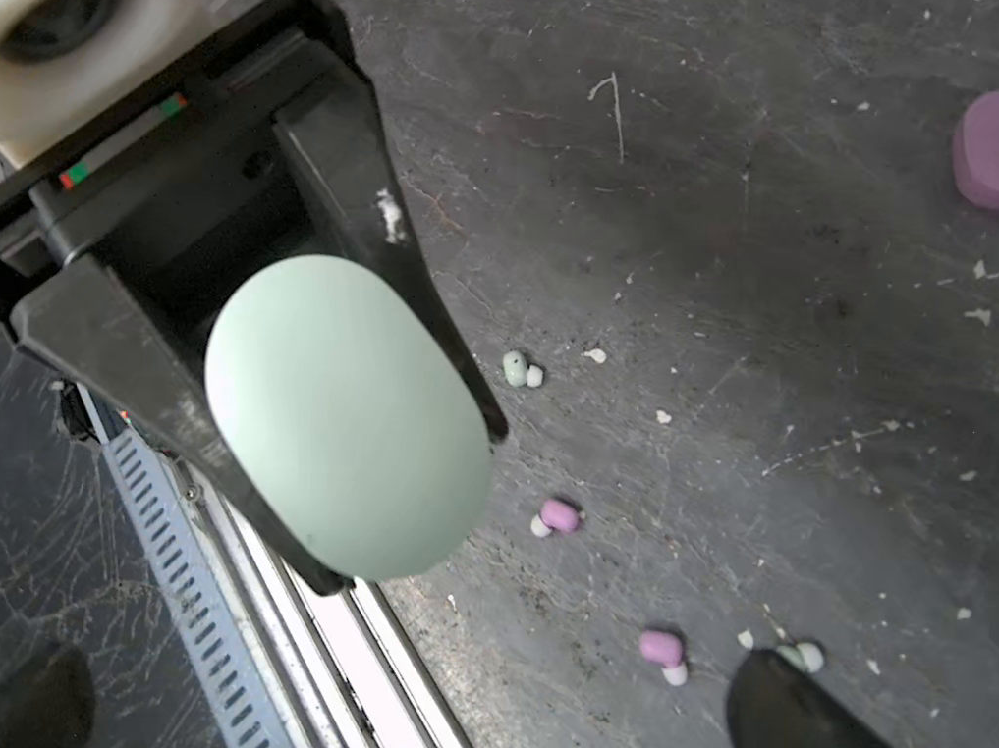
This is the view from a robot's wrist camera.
Quick check: fingertips to the mint earbud at pixel 521,370, along the approach axis, how far?
A) 29cm
B) 41cm
Answer:
A)
sideways offset the mint earbud at pixel 521,370 vs gripper
A) right 7cm
B) left 7cm
Answer:
A)
